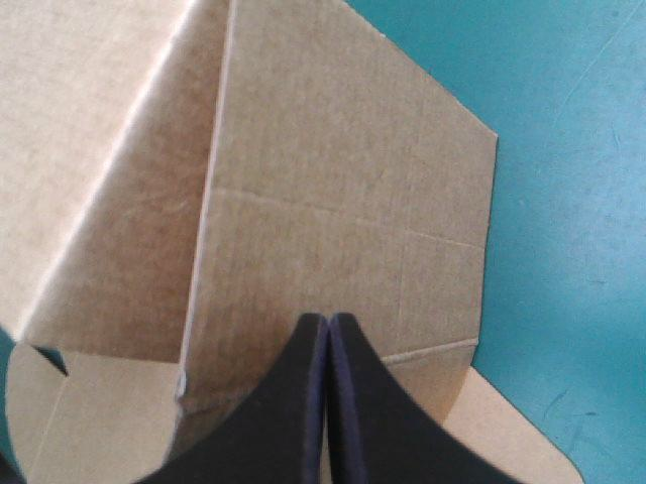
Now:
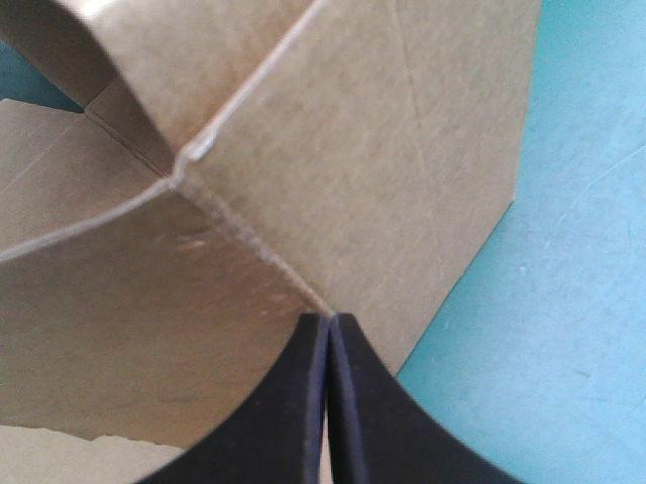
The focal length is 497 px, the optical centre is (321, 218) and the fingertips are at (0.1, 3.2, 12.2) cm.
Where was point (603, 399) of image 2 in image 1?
[620, 300]
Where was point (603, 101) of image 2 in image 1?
[561, 3]
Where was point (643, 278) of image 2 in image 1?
[636, 177]
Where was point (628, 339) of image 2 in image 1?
[633, 239]
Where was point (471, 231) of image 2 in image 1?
[468, 197]
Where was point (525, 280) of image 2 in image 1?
[526, 212]
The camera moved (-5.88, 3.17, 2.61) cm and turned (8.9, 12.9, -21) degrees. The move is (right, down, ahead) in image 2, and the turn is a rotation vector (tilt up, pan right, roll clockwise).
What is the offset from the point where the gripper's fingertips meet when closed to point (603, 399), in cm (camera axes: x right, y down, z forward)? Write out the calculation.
Match in image 1: (620, 300)
Lens distortion: small
Corrected for the turn = (620, 300) rotated by (-8.9, -12.9, 21) degrees = (438, 448)
Parallax in x = 438 − 603 = -165 px
Pixels from centre = 438 − 321 = 117 px
Depth = (focal length × move right − pixels from centre × move ahead) / parallax = (497 × (-5.88) − 117 × 2.61) / (-165) = (-2922.36 − 305.37) / (-165) = -3227.73 / (-165) = 19.6 cm
Right of the camera ≈ 11.0 cm
Down from the camera ≈ 7.0 cm
Offset = (right, down, depth) − fingertips = (11.0, 7.0, 19.6) − (0.1, 3.2, 12.2) = (10.9, 3.8, 7.4) cm
Between the fingers? no
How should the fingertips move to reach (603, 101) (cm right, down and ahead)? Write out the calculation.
Match in image 1: (561, 3)
Lens distortion: small
Corrected for the turn = (561, 3) rotated by (-8.9, -12.9, 21) degrees = (469, 170)
Parallax in x = 469 − 603 = -134 px
Pixels from centre = 469 − 321 = 148 px
Depth = (focal length × move right − pixels from centre × move ahead) / parallax = (497 × (-5.88) − 148 × 2.61) / (-134) = (-2922.36 − 386.28) / (-134) = -3308.64 / (-134) = 24.7 cm
Right of the camera ≈ 13.8 cm
Down from the camera ≈ -5.8 cm
Offset = (right, down, depth) − fingertips = (13.8, -5.8, 24.7) − (0.1, 3.2, 12.2) = (13.7, -9.0, 12.5) cm
Between the fingers? no
